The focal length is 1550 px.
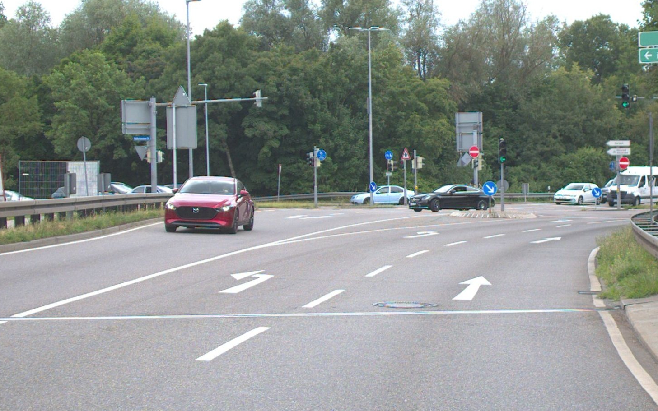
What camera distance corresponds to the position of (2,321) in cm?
1558

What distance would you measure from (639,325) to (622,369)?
4148 mm

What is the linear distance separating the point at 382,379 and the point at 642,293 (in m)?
8.65

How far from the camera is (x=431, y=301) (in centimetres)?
1925

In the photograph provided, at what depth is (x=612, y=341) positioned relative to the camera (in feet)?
48.7

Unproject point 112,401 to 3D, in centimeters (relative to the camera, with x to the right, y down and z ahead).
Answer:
(-144, 129, 1031)

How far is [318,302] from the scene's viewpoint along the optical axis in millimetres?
18615

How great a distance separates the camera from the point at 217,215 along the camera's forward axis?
3918 centimetres

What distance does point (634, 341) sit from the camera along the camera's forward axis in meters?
14.8

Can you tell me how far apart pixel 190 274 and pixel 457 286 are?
417 centimetres

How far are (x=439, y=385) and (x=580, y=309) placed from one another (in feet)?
25.2

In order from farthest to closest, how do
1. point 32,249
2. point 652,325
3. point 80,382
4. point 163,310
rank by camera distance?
point 32,249
point 163,310
point 652,325
point 80,382

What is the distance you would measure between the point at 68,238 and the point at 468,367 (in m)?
19.7

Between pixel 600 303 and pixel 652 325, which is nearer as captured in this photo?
pixel 652 325

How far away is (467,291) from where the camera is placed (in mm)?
21000

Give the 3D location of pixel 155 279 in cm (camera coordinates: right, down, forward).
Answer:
(-247, 104, 2211)

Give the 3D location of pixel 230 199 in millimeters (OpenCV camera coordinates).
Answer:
(-2506, -153, 39380)

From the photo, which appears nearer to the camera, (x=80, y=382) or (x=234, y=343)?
(x=80, y=382)

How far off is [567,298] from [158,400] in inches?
429

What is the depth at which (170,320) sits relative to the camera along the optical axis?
52.6 ft

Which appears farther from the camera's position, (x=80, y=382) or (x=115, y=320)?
(x=115, y=320)

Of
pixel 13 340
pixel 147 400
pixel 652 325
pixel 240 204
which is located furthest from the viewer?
pixel 240 204

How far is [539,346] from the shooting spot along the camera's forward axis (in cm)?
1443
